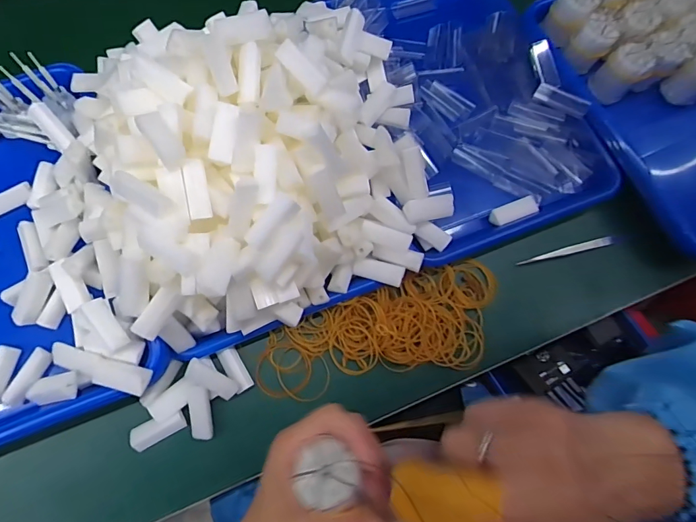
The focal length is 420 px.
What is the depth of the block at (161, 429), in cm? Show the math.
Endpoints: (129, 444), (183, 413)
Actual size ≈ 5.4 cm
Apparent size = √((183 − 129)² + (444 − 413)²) = 62 px
Depth = focal length × actual size ÷ apparent size = 420 × 5.4 ÷ 62 = 36.6 cm
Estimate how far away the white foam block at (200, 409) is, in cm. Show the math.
Endpoints: (197, 385), (203, 440)
Actual size ≈ 4.8 cm
Apparent size = √((203 − 197)² + (440 − 385)²) = 55 px
Depth = focal length × actual size ÷ apparent size = 420 × 4.8 ÷ 55 = 36.7 cm
